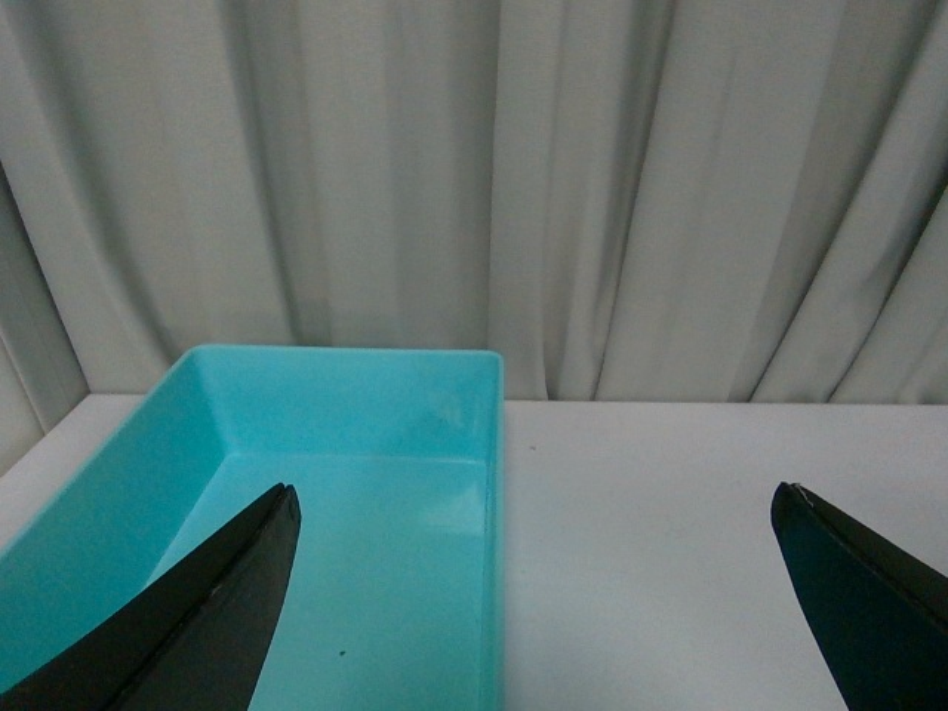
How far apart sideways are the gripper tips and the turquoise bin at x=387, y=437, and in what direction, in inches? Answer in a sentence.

The TCP must translate sideways to align with the turquoise bin at x=387, y=437, by 3.1 inches to the left.

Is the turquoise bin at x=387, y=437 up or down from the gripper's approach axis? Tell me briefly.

Shift down.

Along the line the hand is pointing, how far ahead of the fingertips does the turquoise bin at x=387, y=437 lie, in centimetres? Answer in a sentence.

The forward distance from the fingertips along the tool axis to the turquoise bin at x=387, y=437 is 31.0 centimetres.

